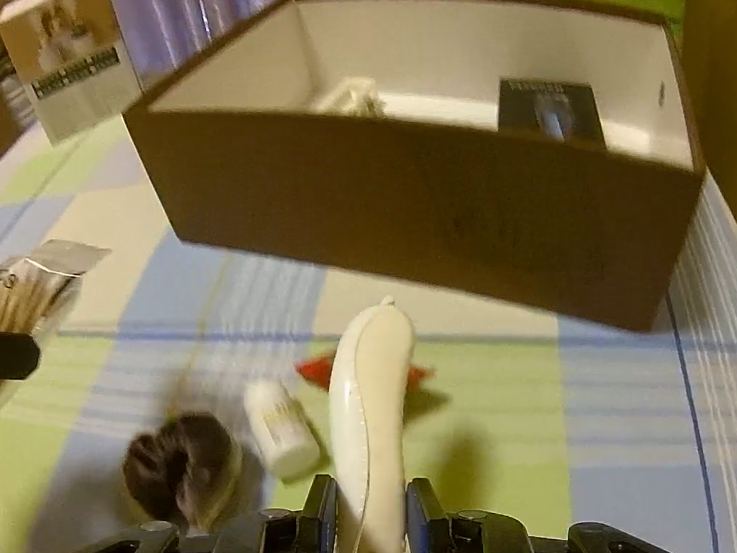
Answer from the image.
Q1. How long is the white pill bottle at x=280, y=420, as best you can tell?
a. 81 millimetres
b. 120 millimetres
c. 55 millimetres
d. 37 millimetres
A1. c. 55 millimetres

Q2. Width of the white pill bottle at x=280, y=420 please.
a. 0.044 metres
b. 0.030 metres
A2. b. 0.030 metres

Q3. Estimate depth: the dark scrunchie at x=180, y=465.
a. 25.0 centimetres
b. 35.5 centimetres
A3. a. 25.0 centimetres

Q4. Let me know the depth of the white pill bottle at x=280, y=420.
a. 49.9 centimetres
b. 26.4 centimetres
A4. b. 26.4 centimetres

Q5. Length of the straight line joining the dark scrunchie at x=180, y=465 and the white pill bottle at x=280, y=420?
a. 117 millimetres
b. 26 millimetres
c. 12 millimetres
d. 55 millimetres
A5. d. 55 millimetres

